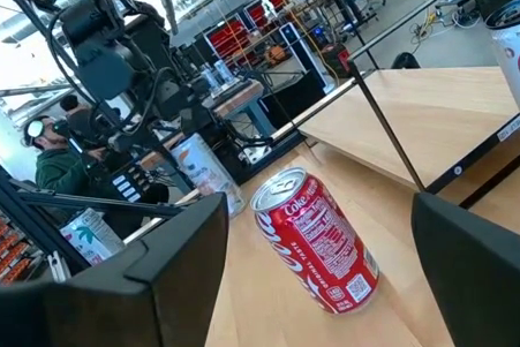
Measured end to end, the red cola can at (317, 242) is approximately 0.132 meters.
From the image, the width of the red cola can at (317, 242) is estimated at 0.060 meters.
